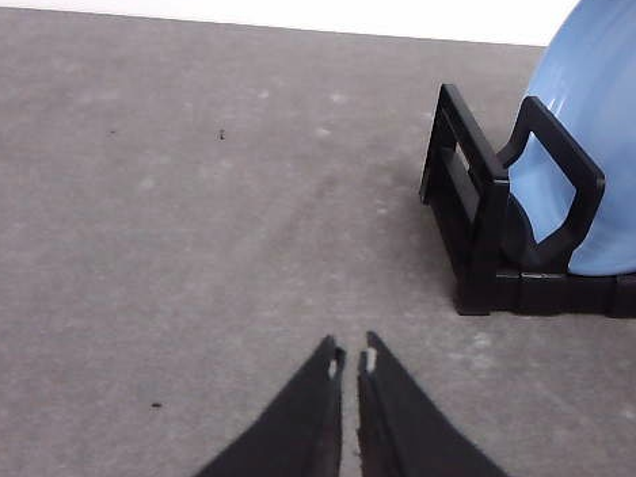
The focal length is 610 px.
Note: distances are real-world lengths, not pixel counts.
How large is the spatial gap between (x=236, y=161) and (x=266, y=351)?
0.18 meters

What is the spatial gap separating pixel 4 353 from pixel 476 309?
21.8 centimetres

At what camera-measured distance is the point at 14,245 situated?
337 millimetres

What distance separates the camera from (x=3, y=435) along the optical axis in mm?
242

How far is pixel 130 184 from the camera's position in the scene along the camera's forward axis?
395 mm

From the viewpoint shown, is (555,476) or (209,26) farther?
(209,26)

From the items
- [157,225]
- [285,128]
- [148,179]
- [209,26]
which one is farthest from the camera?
[209,26]

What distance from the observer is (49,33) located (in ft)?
2.03

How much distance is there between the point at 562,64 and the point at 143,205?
28.0 cm

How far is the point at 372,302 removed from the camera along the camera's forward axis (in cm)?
31.7

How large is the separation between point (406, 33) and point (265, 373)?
535 mm

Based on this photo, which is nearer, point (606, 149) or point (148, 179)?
point (606, 149)

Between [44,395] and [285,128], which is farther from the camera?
[285,128]

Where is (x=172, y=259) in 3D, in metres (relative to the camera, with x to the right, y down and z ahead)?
(-0.077, 0.011, 0.335)

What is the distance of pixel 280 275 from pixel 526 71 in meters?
0.44

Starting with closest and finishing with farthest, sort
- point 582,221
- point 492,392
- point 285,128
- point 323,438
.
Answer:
point 323,438
point 492,392
point 582,221
point 285,128

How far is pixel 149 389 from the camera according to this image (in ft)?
0.87

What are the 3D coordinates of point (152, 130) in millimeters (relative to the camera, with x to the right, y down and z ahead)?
(-122, -80, 460)

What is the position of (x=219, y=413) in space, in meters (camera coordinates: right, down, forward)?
(-0.040, 0.070, 0.255)

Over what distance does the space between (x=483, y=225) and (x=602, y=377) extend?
89 millimetres

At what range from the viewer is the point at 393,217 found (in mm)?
386

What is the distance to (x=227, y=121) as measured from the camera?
48.3 centimetres

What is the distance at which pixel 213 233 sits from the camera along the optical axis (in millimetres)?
357
